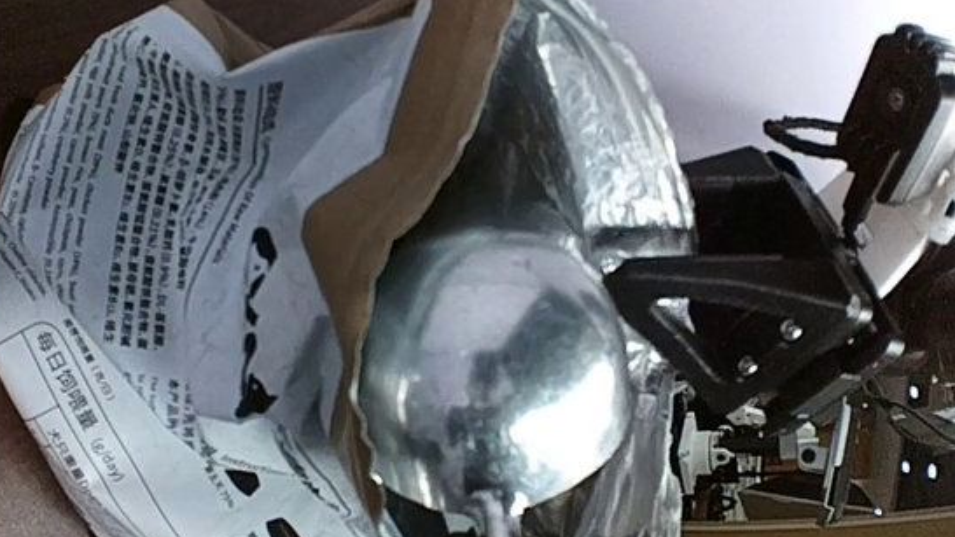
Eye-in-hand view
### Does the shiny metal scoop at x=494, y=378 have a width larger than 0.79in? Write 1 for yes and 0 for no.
1

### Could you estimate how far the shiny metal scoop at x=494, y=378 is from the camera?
94mm.

